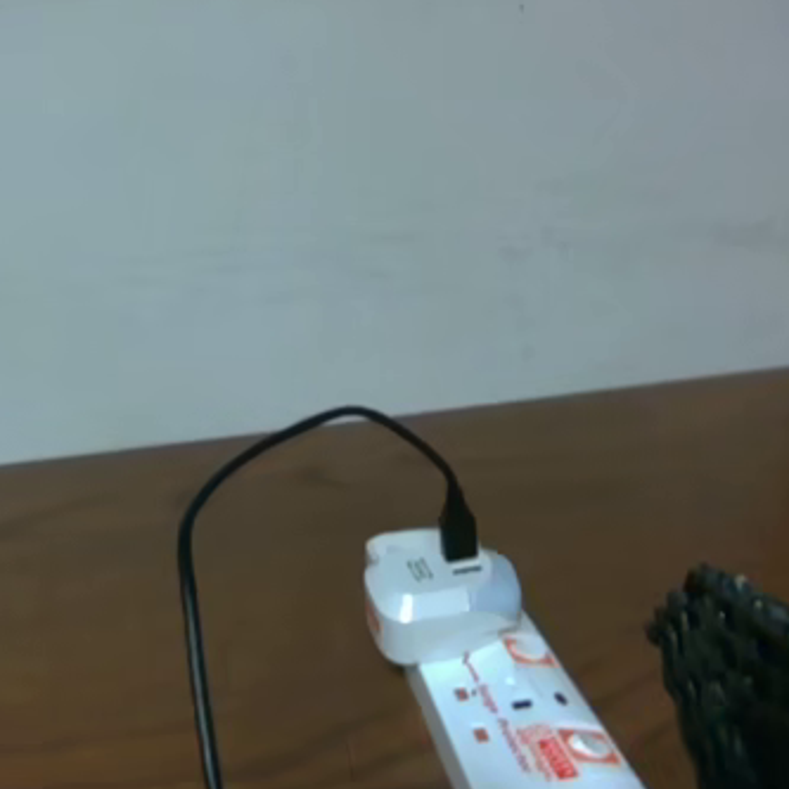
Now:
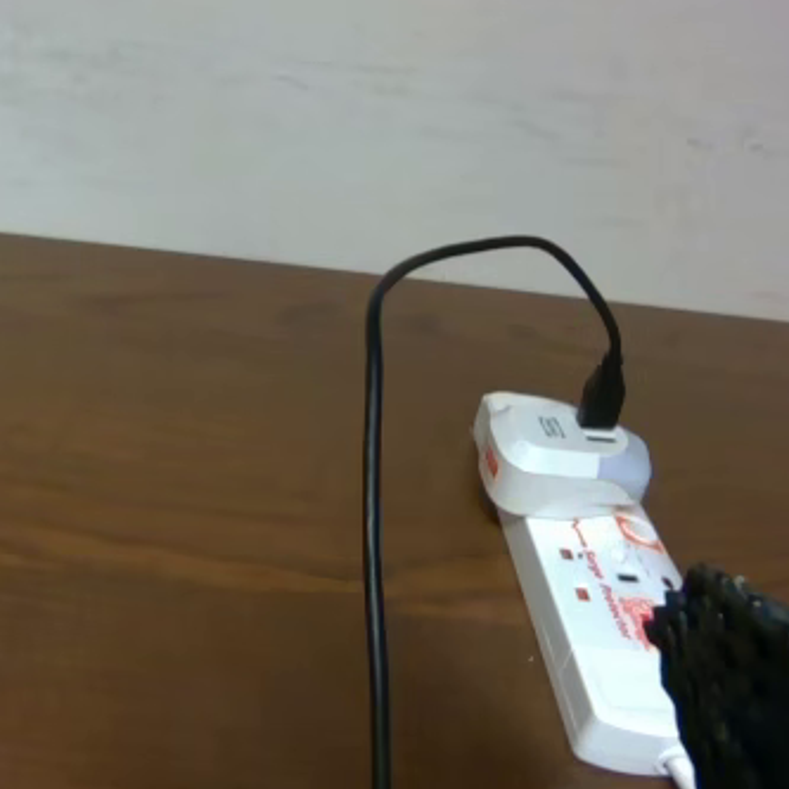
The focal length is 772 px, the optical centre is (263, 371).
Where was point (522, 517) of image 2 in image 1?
[415, 665]
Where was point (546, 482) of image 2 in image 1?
[425, 627]
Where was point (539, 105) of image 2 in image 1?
[364, 251]
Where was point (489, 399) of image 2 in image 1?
[371, 544]
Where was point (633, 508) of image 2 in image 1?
[518, 626]
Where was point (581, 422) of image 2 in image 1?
[446, 557]
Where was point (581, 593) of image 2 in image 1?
[480, 734]
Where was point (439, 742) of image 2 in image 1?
out of view
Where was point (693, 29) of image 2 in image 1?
[475, 160]
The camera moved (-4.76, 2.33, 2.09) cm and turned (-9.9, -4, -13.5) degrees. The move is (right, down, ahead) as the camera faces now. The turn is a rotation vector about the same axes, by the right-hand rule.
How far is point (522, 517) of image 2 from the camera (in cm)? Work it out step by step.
In image 1: (415, 665)
Lens distortion: small
Without the rotation = (415, 665) rotated by (9.9, 4, 13.5) degrees = (407, 556)
Shift in x = 407 - 522 = -115 px
Pixels from centre = 407 - 263 = 144 px
Depth = (focal length × move right - pixels from centre × move ahead) / shift = (772 × (-4.76) - 144 × 2.09) / (-115) = (-3674.72 - 300.96) / (-115) = -3975.68 / (-115) = 34.6 cm
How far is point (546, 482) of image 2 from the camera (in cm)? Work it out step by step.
In image 1: (425, 627)
Lens distortion: small
Without the rotation = (425, 627) rotated by (9.9, 4, 13.5) degrees = (426, 525)
Shift in x = 426 - 546 = -120 px
Pixels from centre = 426 - 263 = 163 px
Depth = (focal length × move right - pixels from centre × move ahead) / shift = (772 × (-4.76) - 163 × 2.09) / (-120) = (-3674.72 - 340.67) / (-120) = -4015.39 / (-120) = 33.5 cm
